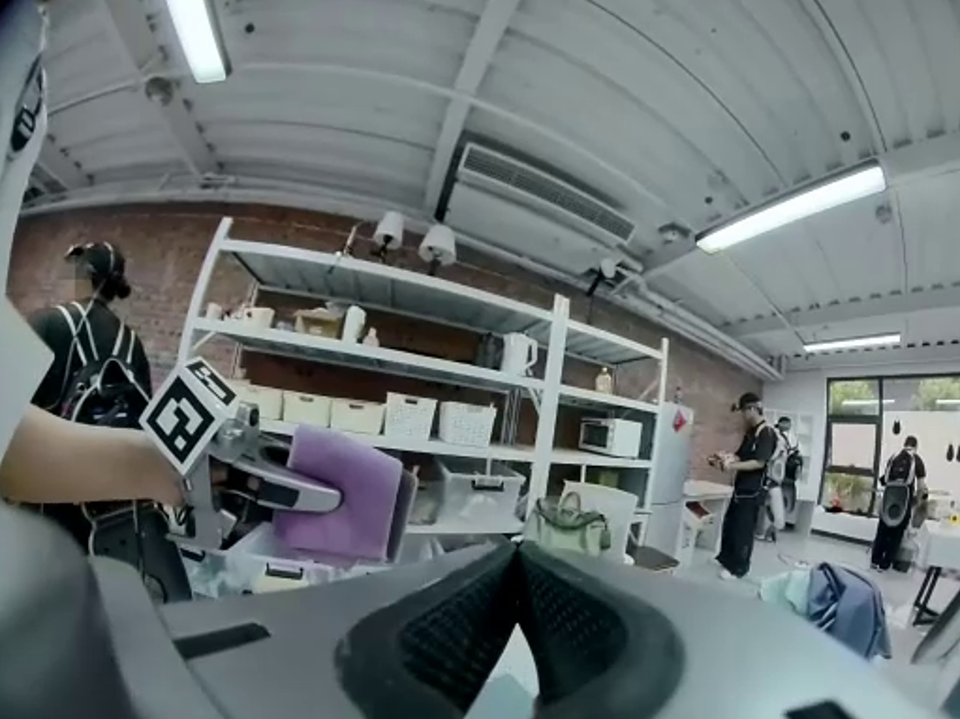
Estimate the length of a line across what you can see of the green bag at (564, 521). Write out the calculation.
Real size ≈ 42.7 cm
Edges: (531, 517), (607, 528)
Apparent size = sqrt((607 - 531)^2 + (528 - 517)^2) = 77 px
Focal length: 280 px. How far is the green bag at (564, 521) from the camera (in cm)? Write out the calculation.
Depth = focal length * real size / apparent size = 280 * 42.7 / 77 = 155.3 cm
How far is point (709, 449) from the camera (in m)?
3.41
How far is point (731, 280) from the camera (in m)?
2.40
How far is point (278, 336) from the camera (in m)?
1.04
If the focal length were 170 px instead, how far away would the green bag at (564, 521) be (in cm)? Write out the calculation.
Depth = focal length * real size / apparent size = 170 * 42.7 / 77 = 94.3 cm
